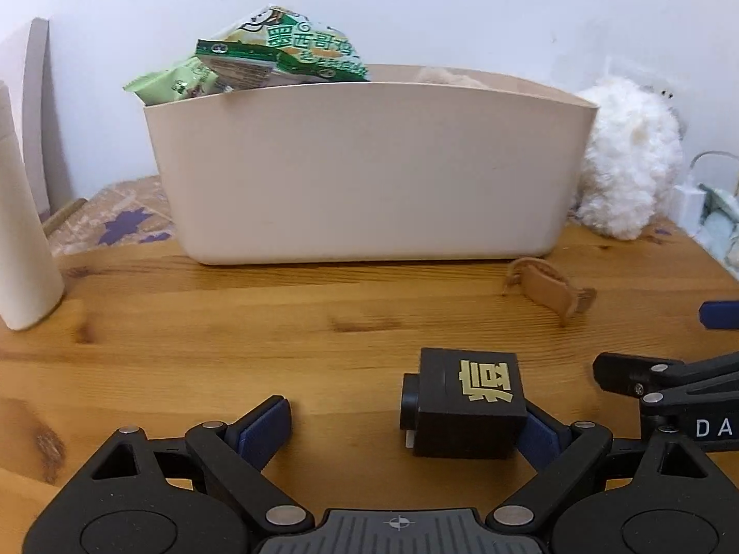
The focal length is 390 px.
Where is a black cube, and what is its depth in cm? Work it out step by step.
Position in the image: (468, 404)
Endpoints: (414, 402), (526, 408)
Size in the image = sqrt((526 - 414)**2 + (408 - 402)**2) = 112 px
True size ~ 3.8 cm
Depth = focal length * true size / size in the image = 390 * 3.8 / 112 = 13.2 cm
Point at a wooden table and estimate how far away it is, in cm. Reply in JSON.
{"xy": [246, 329], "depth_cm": 20.9}
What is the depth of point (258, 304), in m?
0.225
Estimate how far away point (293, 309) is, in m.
0.222
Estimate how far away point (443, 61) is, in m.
0.360
